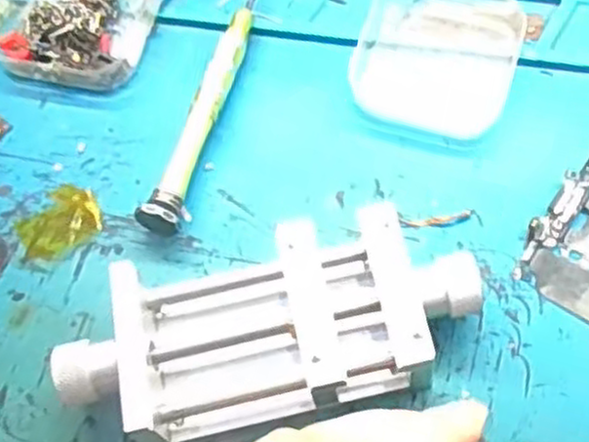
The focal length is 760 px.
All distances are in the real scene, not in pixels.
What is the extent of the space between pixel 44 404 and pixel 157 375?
0.045m

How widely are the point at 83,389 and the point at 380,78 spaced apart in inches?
6.49

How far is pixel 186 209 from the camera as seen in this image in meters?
0.297

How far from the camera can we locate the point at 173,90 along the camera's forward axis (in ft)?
1.095

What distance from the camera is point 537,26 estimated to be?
32.0cm

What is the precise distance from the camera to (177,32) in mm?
343

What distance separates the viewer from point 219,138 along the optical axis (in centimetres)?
31.2

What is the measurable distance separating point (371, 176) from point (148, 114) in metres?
0.099

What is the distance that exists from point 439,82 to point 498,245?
0.246ft

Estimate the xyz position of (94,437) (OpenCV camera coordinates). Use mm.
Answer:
(-67, 74, 263)

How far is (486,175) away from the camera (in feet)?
0.959

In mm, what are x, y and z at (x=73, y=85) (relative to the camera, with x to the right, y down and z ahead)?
(-90, -56, 333)

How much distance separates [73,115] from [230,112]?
2.66 inches

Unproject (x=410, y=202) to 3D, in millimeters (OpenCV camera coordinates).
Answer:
(45, -7, 291)

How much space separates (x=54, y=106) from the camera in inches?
13.11

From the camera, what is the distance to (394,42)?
0.321 metres

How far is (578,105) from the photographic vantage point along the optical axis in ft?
0.979

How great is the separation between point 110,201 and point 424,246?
12.4cm
